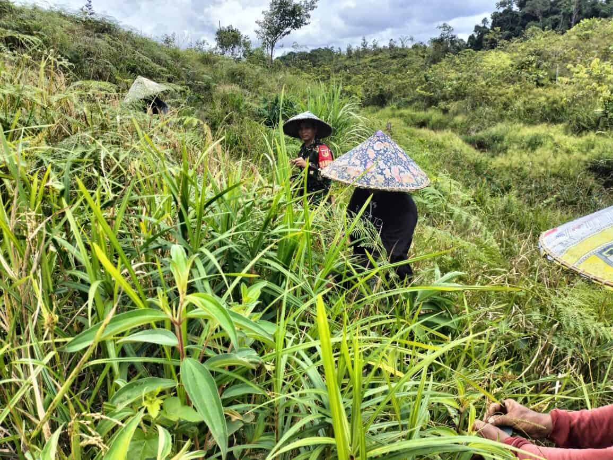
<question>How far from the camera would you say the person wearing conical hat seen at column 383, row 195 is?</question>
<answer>About 9.6 feet</answer>
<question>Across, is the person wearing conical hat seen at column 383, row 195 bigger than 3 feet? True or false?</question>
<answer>False</answer>
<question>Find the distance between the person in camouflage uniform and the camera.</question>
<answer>About 12.9 feet</answer>
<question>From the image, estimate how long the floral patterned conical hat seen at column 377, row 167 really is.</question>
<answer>About 2.0 feet</answer>
